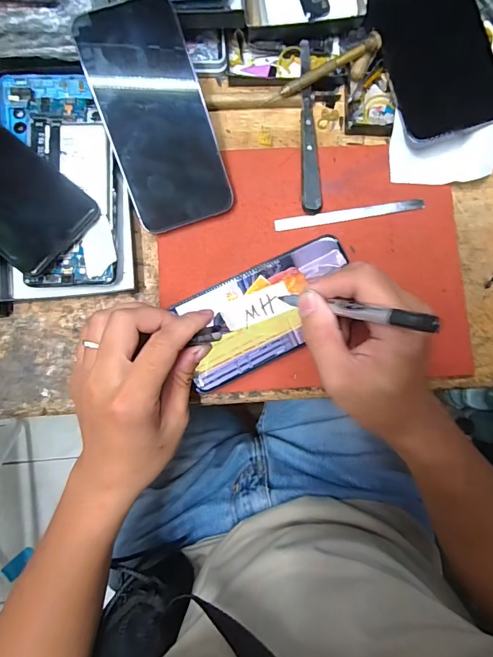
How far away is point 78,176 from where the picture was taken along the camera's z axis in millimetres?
305

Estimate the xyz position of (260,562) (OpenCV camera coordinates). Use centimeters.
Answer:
(1.2, 20.8, 34.5)

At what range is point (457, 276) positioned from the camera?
325 millimetres

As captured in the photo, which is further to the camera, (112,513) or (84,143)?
(84,143)

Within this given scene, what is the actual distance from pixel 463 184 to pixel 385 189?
0.071 m

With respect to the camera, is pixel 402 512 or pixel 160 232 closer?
pixel 160 232

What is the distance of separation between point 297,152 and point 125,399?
24.4 centimetres

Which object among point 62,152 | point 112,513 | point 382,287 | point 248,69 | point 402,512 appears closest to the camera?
point 382,287

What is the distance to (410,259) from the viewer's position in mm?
326

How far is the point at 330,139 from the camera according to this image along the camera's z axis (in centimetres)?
34.1

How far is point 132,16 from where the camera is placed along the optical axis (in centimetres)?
27.9

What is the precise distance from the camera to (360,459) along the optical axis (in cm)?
46.2

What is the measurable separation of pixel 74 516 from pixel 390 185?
36.2 cm

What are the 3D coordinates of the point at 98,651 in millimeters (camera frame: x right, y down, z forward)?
(-123, 269, 323)

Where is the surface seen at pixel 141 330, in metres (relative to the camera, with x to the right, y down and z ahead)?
(-0.071, 0.001, 0.262)

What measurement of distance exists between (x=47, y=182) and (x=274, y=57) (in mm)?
220

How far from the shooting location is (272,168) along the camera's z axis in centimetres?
32.9

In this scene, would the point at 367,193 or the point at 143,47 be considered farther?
the point at 367,193

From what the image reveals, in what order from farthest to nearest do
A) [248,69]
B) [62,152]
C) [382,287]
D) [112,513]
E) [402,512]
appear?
[402,512]
[248,69]
[62,152]
[112,513]
[382,287]

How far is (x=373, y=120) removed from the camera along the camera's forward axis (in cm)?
34.1

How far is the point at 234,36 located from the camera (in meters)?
0.336

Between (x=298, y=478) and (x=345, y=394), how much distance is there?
0.238 metres

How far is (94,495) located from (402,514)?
33.8 cm
